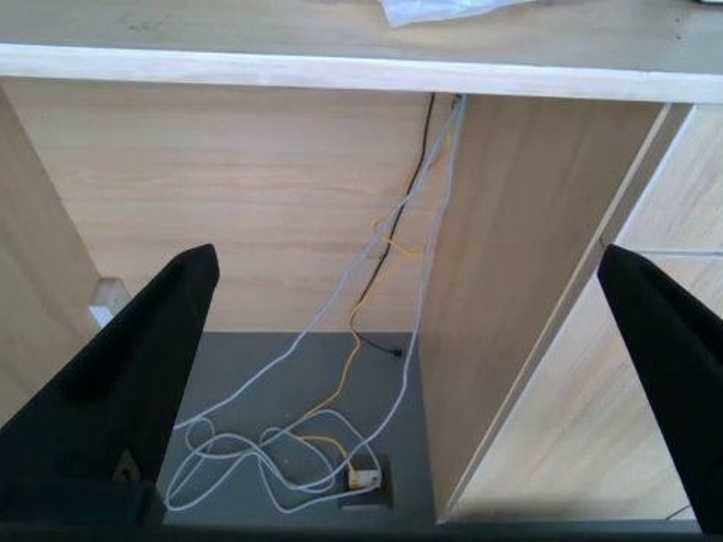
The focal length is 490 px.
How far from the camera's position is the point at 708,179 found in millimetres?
321

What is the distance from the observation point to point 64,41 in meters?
0.261

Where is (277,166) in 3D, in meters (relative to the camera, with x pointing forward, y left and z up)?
(0.920, 0.148, 0.187)

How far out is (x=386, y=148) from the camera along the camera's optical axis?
2.909 ft

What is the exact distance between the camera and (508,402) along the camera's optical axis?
1.945 feet

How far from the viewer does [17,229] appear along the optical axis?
0.851m

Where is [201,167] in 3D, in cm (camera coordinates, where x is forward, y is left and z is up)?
(92.5, 28.6, 18.5)

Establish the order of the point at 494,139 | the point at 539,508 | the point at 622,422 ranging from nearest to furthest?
1. the point at 622,422
2. the point at 494,139
3. the point at 539,508

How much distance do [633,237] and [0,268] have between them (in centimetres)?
88.1

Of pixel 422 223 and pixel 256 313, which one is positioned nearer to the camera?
pixel 422 223

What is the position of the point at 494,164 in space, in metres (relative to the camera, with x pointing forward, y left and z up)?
(0.672, -0.179, 0.141)

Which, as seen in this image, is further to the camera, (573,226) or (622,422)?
(622,422)

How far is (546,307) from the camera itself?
0.491 meters

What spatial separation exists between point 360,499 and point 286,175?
663mm

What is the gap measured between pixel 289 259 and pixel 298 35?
2.697ft

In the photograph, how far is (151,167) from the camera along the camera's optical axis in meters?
0.924

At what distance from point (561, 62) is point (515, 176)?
0.335 metres

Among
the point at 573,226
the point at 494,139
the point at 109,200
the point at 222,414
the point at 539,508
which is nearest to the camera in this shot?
the point at 573,226

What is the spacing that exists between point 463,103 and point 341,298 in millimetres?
543

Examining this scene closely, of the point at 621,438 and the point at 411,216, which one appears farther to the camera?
the point at 411,216

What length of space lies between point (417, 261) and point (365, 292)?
0.158m

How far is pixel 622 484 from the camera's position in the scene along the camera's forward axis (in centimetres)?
76.2

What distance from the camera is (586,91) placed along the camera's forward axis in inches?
10.54
